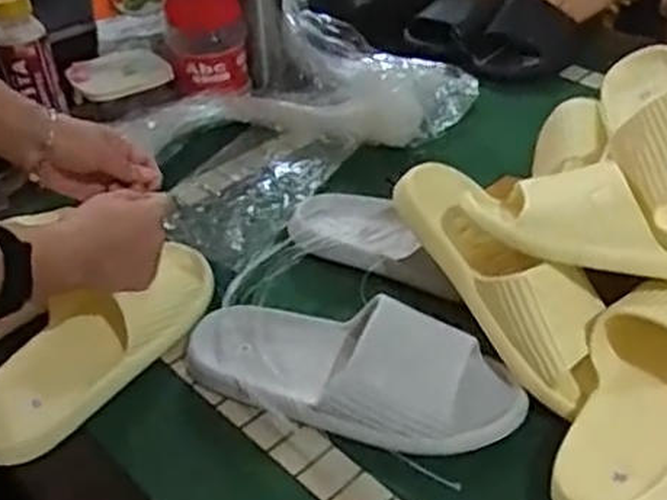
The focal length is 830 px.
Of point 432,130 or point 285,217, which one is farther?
point 432,130

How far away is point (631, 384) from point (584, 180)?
0.157 meters

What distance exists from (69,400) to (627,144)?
47.1 cm

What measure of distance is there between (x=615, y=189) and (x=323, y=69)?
0.484 m

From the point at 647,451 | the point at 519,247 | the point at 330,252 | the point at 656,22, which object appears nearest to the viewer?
the point at 647,451

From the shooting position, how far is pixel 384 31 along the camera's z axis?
4.076ft

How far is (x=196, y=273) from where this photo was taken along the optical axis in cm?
73.7

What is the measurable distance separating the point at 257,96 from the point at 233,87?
0.047m

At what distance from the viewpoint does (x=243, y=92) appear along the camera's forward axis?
945 millimetres

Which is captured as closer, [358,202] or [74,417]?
[74,417]

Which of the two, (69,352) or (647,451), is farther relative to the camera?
(69,352)

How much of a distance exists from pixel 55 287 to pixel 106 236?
5.6cm

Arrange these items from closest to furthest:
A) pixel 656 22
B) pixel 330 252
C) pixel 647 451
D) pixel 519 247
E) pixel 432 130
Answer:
pixel 647 451, pixel 519 247, pixel 330 252, pixel 432 130, pixel 656 22

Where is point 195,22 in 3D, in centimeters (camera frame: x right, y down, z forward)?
(-16.7, -27.5, 99.5)

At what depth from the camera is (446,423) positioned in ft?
1.976

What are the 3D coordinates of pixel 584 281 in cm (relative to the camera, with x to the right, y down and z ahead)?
(18.8, 2.3, 62.4)

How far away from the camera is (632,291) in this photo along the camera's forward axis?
631 millimetres

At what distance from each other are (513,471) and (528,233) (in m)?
0.170

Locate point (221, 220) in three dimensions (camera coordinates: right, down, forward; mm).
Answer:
(-112, -30, 827)

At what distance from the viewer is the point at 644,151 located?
2.065 ft

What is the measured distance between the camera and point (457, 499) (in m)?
0.581

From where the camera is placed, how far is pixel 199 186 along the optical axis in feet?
2.794

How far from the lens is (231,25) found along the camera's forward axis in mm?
971
